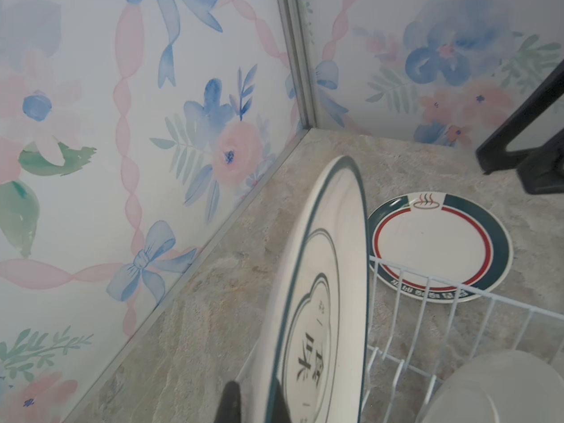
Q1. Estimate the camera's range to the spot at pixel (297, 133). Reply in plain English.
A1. Estimated at 30 inches.

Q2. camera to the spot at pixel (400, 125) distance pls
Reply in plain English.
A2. Maybe 27 inches.

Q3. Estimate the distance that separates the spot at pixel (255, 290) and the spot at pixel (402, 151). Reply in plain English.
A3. It's about 15 inches.

